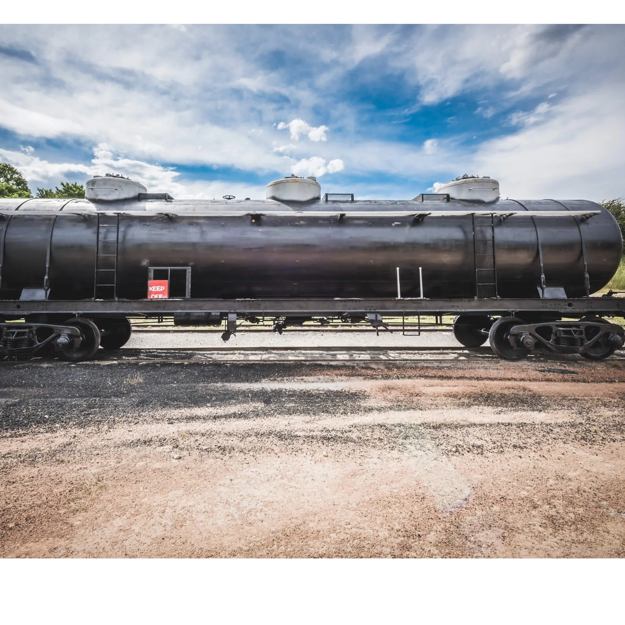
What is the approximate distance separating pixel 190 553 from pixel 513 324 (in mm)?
8435

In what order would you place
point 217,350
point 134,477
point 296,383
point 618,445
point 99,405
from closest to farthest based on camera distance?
1. point 134,477
2. point 618,445
3. point 99,405
4. point 296,383
5. point 217,350

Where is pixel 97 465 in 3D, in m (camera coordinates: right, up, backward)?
(-2.28, -1.60, -3.83)

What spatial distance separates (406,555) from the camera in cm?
276

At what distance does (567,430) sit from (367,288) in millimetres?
4738

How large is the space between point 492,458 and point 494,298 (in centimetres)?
520

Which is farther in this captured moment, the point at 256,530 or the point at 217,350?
the point at 217,350

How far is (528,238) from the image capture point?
8555mm

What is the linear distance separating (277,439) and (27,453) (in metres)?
2.83

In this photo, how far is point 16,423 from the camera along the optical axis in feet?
15.7

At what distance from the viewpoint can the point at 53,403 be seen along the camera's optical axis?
551cm

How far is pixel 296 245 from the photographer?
827 cm

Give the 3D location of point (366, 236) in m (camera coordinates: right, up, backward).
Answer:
(1.23, 1.77, -8.36)

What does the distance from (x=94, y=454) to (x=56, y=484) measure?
1.82ft

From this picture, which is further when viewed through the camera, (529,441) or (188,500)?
(529,441)

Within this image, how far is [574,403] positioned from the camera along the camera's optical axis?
19.4 feet

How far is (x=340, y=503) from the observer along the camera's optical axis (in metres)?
3.26

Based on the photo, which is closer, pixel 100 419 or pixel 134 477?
pixel 134 477

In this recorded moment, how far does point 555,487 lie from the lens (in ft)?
11.9

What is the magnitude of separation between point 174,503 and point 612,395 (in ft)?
22.5

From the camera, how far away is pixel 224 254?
322 inches

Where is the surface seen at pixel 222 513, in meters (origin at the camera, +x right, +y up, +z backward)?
(-0.76, -1.66, -3.08)

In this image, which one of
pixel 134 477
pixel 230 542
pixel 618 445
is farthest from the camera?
pixel 618 445
